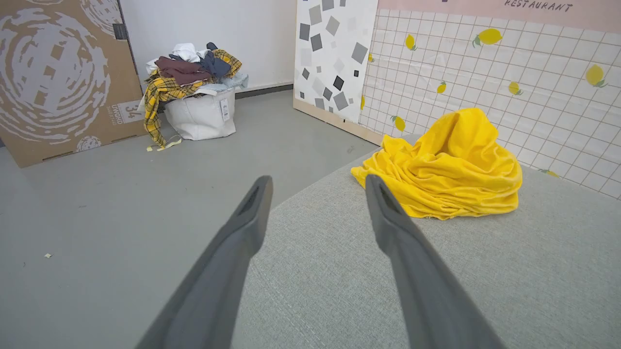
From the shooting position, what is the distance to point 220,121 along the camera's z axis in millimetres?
1245

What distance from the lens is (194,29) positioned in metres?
1.426

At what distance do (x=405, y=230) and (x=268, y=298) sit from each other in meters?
0.202

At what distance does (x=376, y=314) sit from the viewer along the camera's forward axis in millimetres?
216

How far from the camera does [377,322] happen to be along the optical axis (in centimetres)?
21.0

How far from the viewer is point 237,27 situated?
1583 millimetres

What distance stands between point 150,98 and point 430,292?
1.259m

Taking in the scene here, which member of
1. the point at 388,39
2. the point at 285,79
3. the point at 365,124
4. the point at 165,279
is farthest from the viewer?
the point at 285,79

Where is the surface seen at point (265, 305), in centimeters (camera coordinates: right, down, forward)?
(-4.2, 14.1, 23.7)

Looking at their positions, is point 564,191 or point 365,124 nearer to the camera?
point 564,191

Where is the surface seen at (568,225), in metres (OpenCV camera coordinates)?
(0.350, 0.082, 0.299)

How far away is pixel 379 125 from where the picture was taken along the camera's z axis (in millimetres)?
1243

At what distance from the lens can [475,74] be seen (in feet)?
2.838

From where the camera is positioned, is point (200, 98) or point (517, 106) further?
point (200, 98)

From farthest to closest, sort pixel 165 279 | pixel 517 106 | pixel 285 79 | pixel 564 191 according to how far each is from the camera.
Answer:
pixel 285 79
pixel 517 106
pixel 165 279
pixel 564 191

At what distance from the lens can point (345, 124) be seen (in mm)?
1407

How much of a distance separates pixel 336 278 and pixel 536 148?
3.175ft

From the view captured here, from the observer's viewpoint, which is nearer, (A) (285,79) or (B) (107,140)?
(B) (107,140)

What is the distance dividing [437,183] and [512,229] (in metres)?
0.111

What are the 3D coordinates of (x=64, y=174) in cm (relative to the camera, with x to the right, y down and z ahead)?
(-107.2, 4.2, 101.0)

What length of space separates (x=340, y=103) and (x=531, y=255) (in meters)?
1.207

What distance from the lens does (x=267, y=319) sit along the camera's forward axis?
0.225 m

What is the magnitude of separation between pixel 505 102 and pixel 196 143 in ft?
4.542
